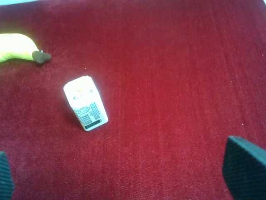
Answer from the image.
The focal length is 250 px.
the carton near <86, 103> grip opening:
41 millimetres
